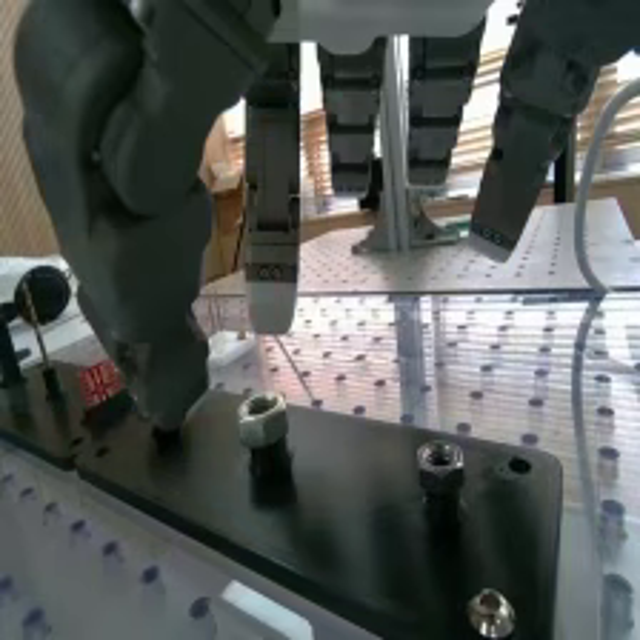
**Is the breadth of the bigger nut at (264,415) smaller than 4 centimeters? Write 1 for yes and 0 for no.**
1

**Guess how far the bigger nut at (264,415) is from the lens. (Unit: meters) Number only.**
0.146

